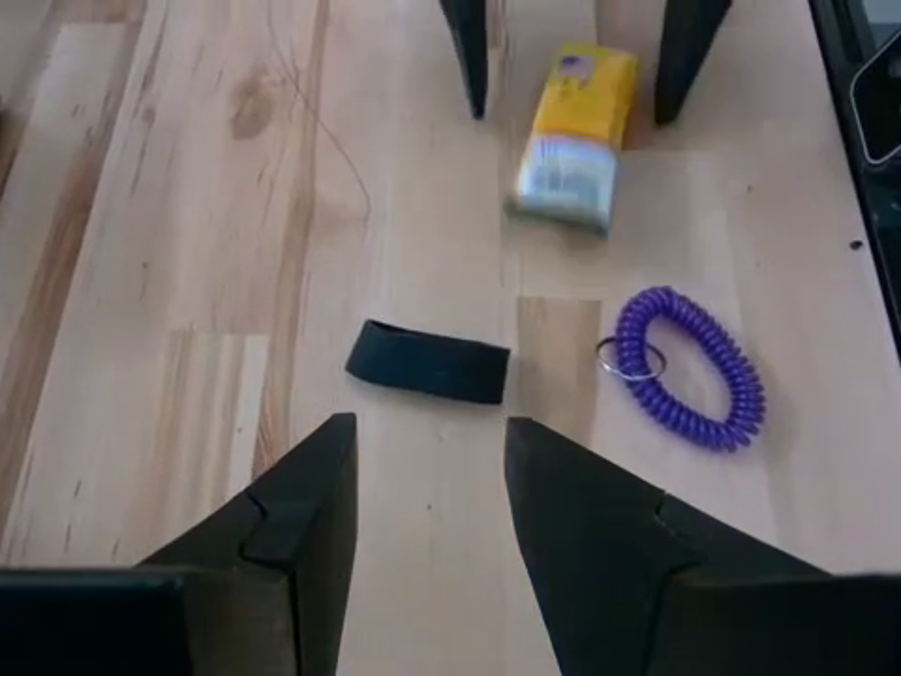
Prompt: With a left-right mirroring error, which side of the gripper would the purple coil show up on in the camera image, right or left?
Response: left

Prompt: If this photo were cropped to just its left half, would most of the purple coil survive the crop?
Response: no

